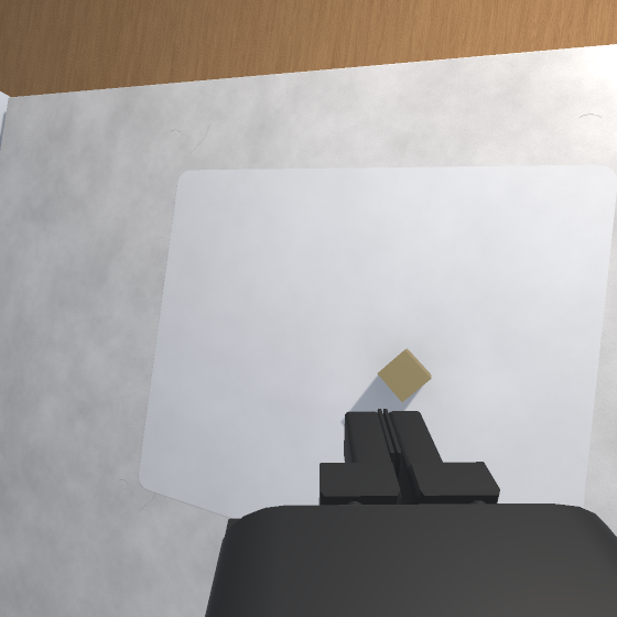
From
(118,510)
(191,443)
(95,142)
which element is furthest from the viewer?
(95,142)

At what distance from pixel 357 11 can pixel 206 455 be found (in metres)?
1.157

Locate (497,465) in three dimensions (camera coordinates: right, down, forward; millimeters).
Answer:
(128, 106, 250)

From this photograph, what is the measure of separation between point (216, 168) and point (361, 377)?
226mm

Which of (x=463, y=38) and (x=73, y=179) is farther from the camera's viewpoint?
(x=463, y=38)

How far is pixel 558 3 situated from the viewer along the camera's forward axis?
0.836m

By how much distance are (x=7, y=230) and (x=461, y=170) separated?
0.478m

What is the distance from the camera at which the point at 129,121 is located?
37.3cm

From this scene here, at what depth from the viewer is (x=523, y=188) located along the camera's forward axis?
25.5cm

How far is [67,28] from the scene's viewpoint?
4.391 feet

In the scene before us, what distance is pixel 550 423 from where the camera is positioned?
0.794 feet

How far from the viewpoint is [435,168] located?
275 mm

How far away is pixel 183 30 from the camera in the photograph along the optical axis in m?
1.170

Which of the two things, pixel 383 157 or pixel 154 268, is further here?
pixel 154 268

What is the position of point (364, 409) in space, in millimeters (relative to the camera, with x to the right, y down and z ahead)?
(42, 76, 281)

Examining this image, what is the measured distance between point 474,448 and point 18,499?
45.3cm

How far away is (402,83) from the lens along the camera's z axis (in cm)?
28.7
